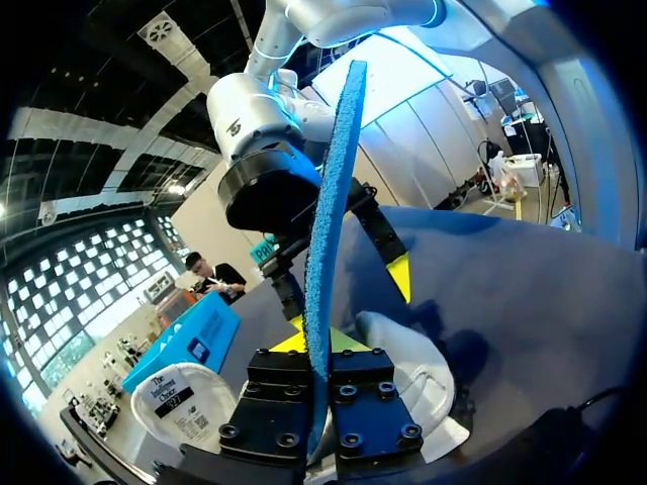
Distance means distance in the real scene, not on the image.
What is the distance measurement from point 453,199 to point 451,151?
0.57 meters

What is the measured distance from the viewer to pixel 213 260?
2.43 metres

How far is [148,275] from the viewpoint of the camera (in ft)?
16.23

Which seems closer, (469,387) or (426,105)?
(469,387)

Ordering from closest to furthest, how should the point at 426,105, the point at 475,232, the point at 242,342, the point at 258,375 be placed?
the point at 258,375 → the point at 475,232 → the point at 242,342 → the point at 426,105

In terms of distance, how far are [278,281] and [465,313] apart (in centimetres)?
20.4

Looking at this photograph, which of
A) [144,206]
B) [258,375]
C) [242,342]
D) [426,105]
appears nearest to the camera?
[258,375]

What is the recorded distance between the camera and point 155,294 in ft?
8.69

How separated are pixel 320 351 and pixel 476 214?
38.6 cm

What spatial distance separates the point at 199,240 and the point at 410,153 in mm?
2630

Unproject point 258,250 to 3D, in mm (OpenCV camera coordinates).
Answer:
(-518, 21, 1697)

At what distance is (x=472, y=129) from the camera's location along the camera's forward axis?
1836mm

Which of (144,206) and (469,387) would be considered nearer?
(469,387)

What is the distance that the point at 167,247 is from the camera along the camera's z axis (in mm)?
5551

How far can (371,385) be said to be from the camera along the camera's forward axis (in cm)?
6.7

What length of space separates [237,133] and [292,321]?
0.655ft

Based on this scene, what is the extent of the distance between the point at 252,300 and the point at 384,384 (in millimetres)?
797

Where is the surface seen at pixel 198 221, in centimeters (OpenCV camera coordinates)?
(-149.4, -31.3, 227.9)

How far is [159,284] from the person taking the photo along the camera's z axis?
2754 mm

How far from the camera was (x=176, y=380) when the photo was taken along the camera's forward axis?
99 mm

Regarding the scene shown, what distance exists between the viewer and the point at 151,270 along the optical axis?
5072 mm

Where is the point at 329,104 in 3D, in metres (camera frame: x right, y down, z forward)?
(0.067, -1.309, 1.640)

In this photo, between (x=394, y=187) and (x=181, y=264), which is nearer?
(x=394, y=187)
